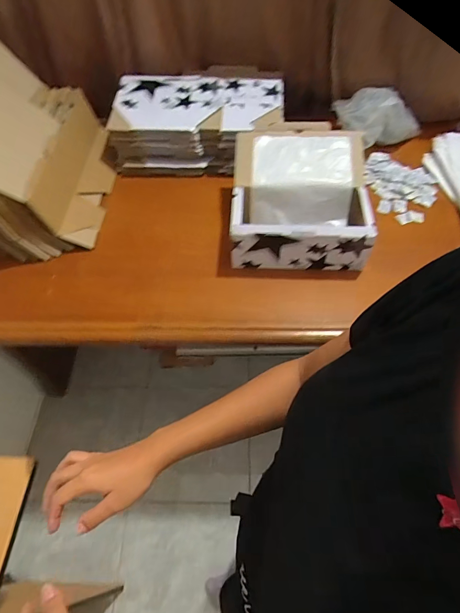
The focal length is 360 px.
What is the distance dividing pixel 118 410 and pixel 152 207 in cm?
85.2

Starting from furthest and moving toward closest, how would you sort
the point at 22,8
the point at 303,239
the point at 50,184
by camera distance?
the point at 22,8
the point at 50,184
the point at 303,239

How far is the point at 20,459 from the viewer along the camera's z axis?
614 millimetres

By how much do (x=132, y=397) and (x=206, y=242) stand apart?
786 millimetres

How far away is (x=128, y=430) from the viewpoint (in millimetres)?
1397

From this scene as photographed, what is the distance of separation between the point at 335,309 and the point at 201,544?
931 mm

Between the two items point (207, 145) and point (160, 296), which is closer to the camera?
point (160, 296)

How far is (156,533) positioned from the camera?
1.165 meters

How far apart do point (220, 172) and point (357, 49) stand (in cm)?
46.1

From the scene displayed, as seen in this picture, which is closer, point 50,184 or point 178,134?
point 50,184

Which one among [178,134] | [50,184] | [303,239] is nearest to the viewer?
[303,239]

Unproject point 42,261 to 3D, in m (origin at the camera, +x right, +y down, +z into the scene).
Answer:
(-0.428, -0.102, 0.834)

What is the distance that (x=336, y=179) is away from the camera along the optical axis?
2.646 feet

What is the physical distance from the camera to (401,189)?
931 mm

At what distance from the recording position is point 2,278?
0.791m

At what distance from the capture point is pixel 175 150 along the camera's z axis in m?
0.935

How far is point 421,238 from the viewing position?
2.763 ft

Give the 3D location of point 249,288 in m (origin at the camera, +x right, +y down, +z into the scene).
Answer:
(0.040, -0.037, 0.756)

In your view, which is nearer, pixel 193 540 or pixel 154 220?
pixel 154 220

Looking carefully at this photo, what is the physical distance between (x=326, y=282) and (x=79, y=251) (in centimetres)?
55.8

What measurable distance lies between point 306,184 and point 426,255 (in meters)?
0.311

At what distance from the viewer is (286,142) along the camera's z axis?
2.734 ft

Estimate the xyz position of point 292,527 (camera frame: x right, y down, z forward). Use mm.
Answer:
(74, 264, 436)
